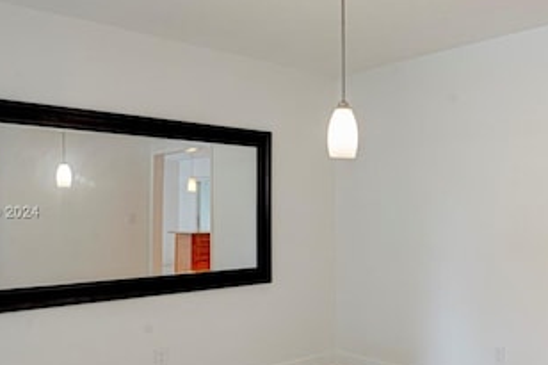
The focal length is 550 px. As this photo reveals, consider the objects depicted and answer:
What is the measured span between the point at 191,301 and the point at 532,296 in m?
2.40

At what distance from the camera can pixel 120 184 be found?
390 cm

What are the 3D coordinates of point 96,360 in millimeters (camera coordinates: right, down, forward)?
(-1093, 1140, 3728)

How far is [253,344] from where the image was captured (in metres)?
4.41

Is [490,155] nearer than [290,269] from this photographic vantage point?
Yes

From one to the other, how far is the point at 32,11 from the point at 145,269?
67.0 inches

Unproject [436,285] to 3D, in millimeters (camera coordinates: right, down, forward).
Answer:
(1242, 788, 4020)

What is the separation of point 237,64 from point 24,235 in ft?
6.25

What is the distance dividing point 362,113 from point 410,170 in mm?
745

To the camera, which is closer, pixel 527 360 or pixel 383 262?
pixel 527 360

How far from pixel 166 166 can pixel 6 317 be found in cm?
133

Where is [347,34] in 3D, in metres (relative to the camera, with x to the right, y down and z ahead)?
(0.51, -0.99, 3.74)

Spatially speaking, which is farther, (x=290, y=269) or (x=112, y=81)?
(x=290, y=269)

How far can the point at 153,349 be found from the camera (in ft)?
13.0

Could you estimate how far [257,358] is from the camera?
442 centimetres

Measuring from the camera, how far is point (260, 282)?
4443 millimetres

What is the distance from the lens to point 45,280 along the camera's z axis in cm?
358

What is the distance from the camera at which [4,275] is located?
345 centimetres

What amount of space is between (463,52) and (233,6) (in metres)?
1.67

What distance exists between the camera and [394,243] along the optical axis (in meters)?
4.39

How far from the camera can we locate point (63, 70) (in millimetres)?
3717
